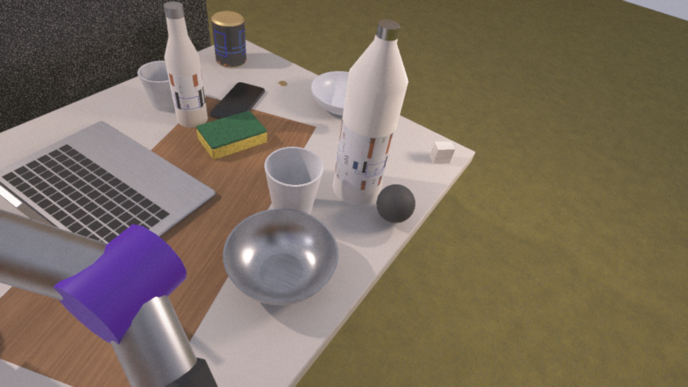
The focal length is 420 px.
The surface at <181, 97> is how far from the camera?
~31.1 in
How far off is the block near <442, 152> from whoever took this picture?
~32.7 in
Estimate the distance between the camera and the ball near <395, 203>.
~26.7 in
